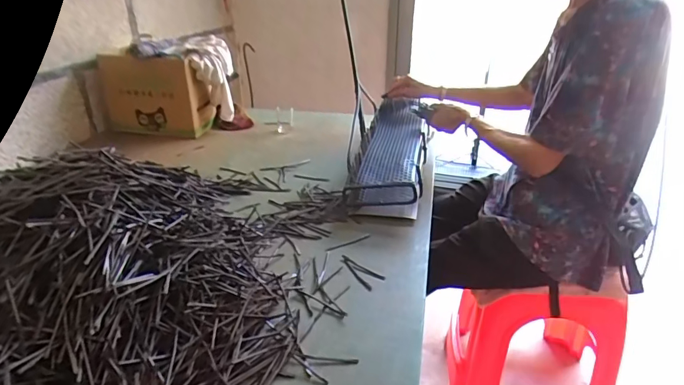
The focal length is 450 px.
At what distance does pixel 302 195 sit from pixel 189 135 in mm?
579

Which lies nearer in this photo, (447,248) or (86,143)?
(447,248)

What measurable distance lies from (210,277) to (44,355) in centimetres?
21.2

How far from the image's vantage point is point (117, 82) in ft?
4.586

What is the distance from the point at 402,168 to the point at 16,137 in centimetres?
103.5

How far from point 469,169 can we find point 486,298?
1498 millimetres

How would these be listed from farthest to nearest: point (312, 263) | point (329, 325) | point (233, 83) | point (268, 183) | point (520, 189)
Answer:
point (233, 83)
point (268, 183)
point (520, 189)
point (312, 263)
point (329, 325)

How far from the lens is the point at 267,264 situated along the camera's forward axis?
0.793 m

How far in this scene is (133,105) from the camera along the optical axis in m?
1.424

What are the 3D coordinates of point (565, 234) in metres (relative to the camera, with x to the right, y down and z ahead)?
(0.459, 0.086, 0.926)

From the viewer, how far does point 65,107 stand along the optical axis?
4.440ft

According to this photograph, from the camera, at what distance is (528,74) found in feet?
4.560

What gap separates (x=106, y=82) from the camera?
1406 mm

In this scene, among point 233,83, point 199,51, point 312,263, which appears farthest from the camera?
point 233,83

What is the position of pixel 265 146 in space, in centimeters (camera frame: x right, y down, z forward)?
(-23.4, -14.0, 138.5)

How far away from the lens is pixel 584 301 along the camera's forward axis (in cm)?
99.7

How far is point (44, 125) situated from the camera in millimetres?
1292

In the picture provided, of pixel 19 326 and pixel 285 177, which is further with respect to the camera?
pixel 285 177

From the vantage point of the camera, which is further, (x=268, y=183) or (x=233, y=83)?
(x=233, y=83)

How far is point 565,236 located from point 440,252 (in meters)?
0.254

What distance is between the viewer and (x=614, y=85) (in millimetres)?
794

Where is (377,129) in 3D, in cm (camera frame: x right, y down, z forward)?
(8.9, -15.6, 112.4)

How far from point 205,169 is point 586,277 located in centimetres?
94.6
